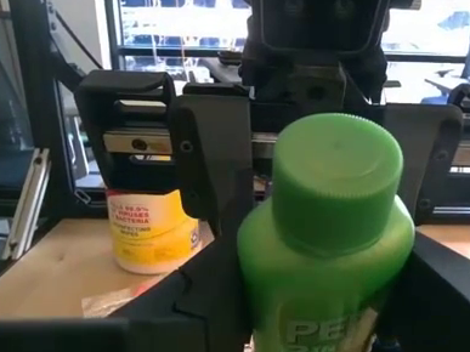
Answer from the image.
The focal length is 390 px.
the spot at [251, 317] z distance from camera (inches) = 3.5
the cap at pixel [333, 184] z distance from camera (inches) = 2.6
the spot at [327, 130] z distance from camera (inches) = 2.9
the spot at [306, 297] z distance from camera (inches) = 2.9
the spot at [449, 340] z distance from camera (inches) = 2.5
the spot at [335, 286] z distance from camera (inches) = 2.9
